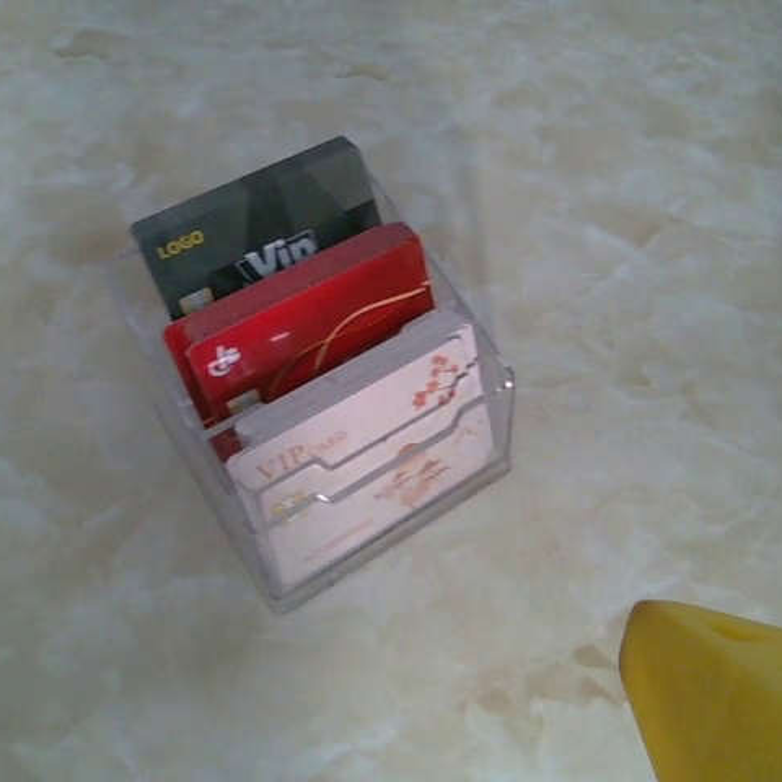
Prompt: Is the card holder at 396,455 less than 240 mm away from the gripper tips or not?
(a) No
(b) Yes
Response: b

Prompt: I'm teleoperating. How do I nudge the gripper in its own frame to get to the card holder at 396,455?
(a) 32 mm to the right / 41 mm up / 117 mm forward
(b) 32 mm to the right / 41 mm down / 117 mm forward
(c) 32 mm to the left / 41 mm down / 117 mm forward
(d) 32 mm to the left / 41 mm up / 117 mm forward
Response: b

